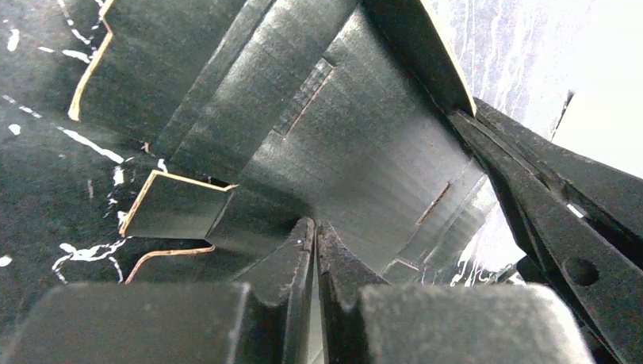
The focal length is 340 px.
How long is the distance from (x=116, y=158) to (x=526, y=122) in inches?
13.04

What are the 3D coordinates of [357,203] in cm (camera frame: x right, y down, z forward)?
(1.8, 1.1, 17.0)

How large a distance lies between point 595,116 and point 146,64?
45.0cm

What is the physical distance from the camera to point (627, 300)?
9.5 centimetres

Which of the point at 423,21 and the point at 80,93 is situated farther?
the point at 423,21

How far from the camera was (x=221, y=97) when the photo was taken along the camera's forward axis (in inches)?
4.10

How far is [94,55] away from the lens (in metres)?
0.09

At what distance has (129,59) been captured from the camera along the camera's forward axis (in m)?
0.09

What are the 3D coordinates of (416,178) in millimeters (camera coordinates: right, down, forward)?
(51, -2, 186)

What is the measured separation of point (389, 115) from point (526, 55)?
18.6 centimetres

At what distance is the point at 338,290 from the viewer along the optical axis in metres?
0.07

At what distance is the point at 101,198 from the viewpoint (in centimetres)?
10.7

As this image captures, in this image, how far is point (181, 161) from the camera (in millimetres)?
109

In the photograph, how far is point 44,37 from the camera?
0.279ft

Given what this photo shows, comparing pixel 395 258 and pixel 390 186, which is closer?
pixel 390 186

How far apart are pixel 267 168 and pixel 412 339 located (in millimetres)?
104

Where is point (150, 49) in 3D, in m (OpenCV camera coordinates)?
(-0.046, -0.035, 0.090)

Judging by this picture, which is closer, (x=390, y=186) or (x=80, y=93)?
(x=80, y=93)

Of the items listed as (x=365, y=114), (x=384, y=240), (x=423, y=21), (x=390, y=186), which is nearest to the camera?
(x=423, y=21)

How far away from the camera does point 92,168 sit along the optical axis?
0.10m

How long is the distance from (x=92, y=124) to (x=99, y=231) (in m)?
0.04

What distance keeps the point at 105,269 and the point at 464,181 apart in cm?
19.7

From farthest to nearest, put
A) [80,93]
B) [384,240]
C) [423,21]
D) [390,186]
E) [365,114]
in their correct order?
1. [384,240]
2. [390,186]
3. [365,114]
4. [423,21]
5. [80,93]
